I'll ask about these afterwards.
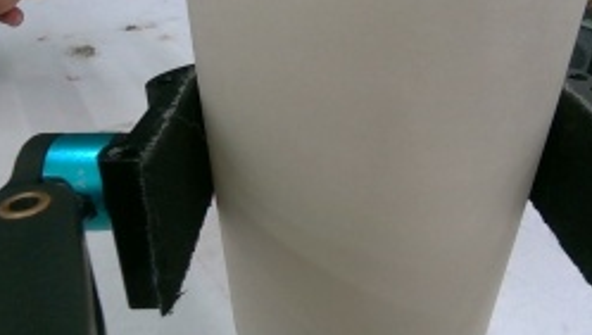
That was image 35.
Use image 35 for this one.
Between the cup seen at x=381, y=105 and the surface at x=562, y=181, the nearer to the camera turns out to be the cup seen at x=381, y=105.
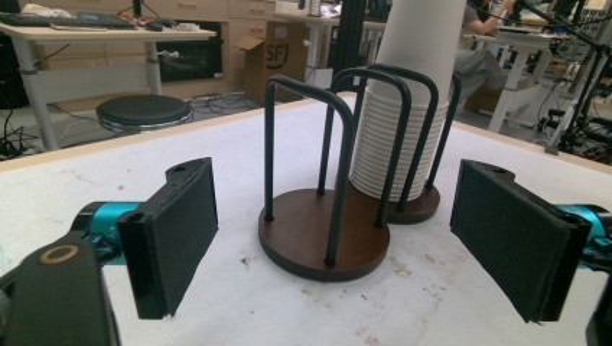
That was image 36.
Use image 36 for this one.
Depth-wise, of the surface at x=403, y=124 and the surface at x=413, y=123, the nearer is the surface at x=403, y=124.
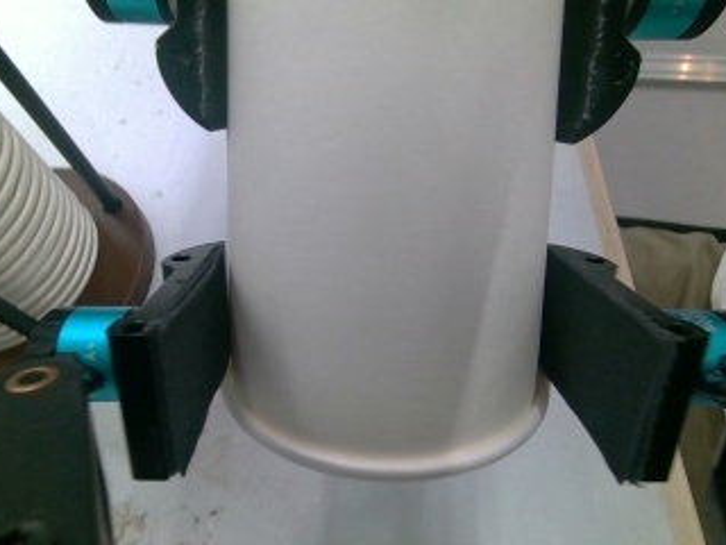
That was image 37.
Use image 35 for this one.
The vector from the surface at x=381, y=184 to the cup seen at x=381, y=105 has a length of 0.013 metres.
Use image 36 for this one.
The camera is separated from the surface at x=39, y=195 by 0.273 metres.
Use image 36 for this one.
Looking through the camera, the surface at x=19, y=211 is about 0.252 metres away.
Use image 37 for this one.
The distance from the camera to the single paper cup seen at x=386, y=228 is 0.065 metres.
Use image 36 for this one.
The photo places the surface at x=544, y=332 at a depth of 0.200 metres.
